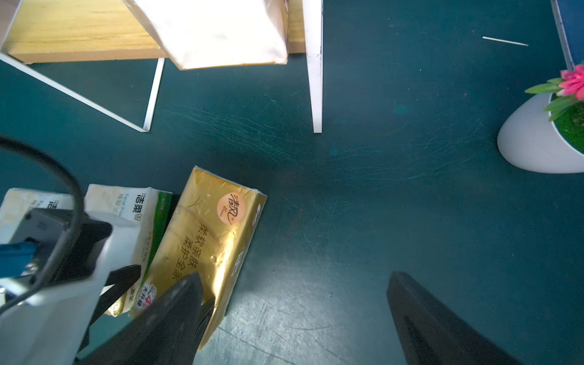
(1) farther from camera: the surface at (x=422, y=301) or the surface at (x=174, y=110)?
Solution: The surface at (x=174, y=110).
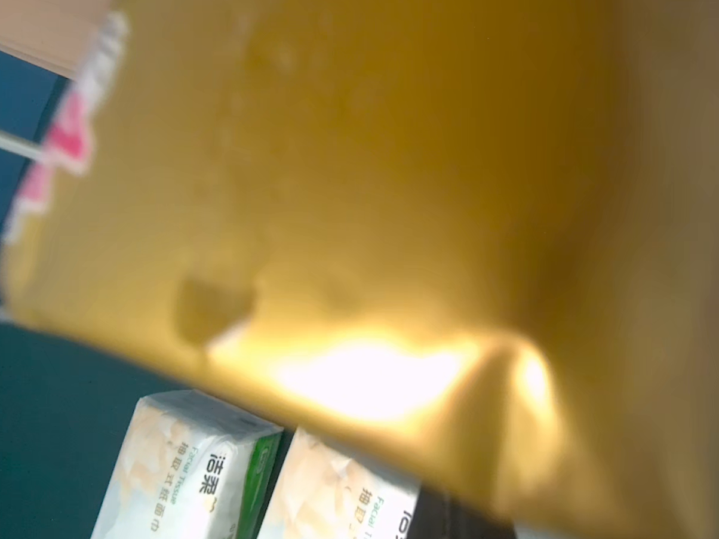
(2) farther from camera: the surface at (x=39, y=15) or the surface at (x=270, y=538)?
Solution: The surface at (x=39, y=15).
